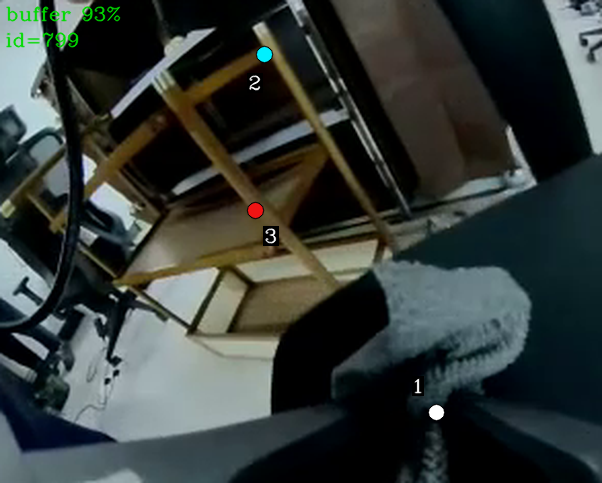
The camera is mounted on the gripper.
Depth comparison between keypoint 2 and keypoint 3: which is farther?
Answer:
keypoint 2
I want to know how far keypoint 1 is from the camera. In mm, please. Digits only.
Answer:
89
